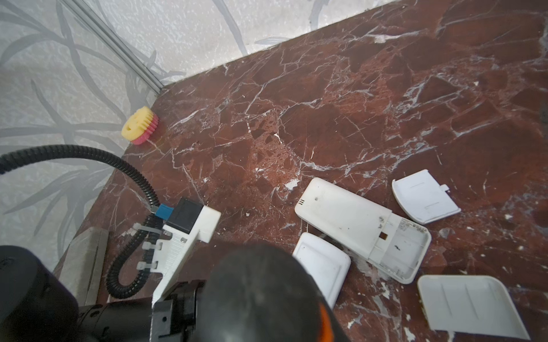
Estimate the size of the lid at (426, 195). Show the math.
Real size ≈ 5.0 cm
Edge pixels: (400, 205), (448, 188)
Apparent size = √((448 − 400)² + (205 − 188)²) = 51 px
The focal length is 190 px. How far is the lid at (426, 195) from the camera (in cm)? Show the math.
Depth = focal length × real size ÷ apparent size = 190 × 5.0 ÷ 51 = 18.6 cm
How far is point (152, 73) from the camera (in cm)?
70.3
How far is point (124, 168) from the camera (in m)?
0.19
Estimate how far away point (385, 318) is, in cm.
17.3
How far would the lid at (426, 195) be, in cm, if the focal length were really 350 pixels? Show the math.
Depth = focal length × real size ÷ apparent size = 350 × 5.0 ÷ 51 = 34.3 cm
